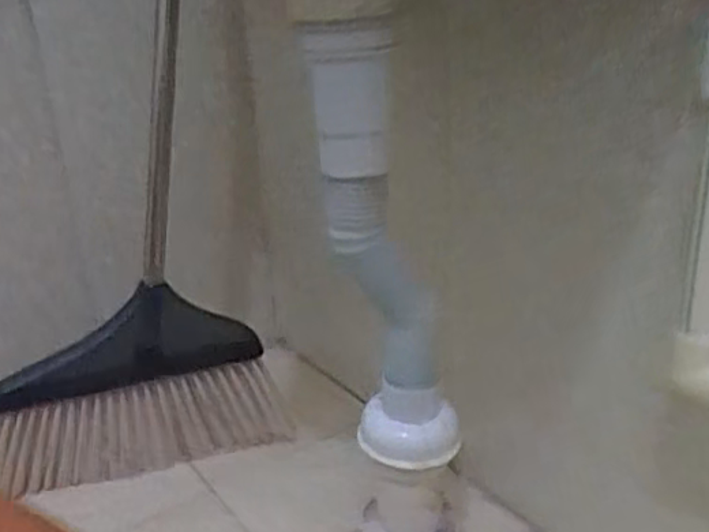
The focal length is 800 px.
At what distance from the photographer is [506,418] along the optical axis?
641 mm

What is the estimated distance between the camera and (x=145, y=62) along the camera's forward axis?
695 mm

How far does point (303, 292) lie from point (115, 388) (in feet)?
0.994

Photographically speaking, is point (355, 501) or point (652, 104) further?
point (355, 501)

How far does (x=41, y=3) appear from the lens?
0.669m

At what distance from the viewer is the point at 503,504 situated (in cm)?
66.7

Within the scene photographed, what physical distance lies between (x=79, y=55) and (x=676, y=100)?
48.7cm

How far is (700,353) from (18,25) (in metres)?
0.580

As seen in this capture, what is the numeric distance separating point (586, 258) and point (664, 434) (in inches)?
4.95

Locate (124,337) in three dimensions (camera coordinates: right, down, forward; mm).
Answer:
(-209, 65, 719)

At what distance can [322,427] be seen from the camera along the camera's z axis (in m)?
0.790

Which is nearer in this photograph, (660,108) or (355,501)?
(660,108)

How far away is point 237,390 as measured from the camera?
75.0 centimetres

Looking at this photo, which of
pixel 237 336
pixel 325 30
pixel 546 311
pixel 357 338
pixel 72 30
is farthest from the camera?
pixel 357 338

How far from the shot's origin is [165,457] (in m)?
0.760

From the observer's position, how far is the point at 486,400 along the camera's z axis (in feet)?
2.121

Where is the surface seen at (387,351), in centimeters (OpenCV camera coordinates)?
(2.4, 6.2, 57.9)

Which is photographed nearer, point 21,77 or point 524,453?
point 524,453

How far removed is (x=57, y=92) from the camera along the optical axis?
0.724 m

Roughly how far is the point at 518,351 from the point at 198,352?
0.293 meters

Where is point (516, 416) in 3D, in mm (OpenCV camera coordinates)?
(126, 119, 636)

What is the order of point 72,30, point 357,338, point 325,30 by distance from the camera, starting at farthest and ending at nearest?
point 357,338, point 72,30, point 325,30

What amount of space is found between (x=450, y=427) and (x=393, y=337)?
81 millimetres
